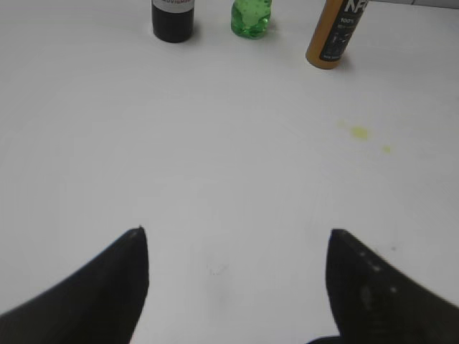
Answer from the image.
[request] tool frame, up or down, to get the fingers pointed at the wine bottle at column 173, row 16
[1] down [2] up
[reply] 2
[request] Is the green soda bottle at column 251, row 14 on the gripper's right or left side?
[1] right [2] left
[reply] 1
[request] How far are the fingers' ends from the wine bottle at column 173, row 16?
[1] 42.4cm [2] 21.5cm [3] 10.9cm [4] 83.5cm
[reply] 1
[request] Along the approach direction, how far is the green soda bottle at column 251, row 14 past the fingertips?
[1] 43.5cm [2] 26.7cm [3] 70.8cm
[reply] 1
